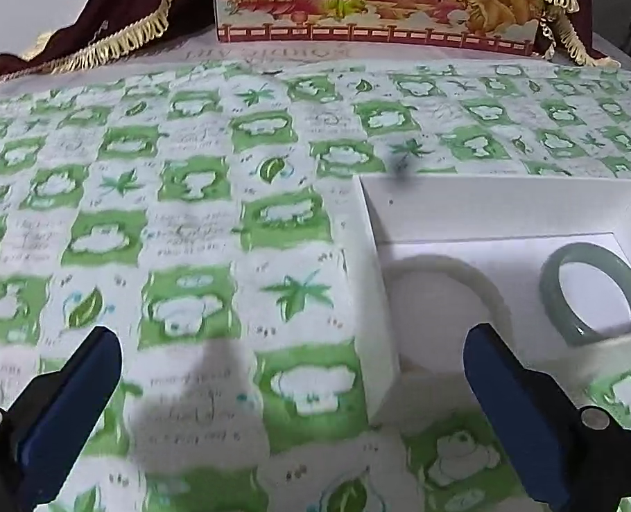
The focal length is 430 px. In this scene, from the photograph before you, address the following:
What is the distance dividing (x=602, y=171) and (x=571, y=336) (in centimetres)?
16.9

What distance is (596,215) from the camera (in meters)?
0.212

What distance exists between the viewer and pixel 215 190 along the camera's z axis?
0.776 feet

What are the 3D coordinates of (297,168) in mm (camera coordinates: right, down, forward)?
(-11, -53, 254)

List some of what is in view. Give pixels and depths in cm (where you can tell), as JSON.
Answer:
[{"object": "green-checked tablecloth", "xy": [182, 224], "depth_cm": 21.5}, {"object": "white bangle", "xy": [445, 287]}]

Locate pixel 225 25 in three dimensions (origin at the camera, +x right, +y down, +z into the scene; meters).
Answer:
(-0.099, -0.254, 0.416)

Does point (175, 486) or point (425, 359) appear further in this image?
point (425, 359)

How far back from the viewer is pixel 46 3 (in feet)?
1.721

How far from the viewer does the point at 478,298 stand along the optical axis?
194 millimetres

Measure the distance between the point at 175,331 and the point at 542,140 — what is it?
30.0 centimetres

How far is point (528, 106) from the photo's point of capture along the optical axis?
0.337m

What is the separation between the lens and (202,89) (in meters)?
0.322

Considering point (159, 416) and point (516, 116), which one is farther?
point (516, 116)

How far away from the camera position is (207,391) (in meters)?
0.154

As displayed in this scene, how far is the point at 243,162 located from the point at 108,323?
5.22 inches

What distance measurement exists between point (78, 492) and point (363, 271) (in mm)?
138

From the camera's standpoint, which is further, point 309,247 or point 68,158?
point 68,158

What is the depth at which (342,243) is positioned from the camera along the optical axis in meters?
0.209
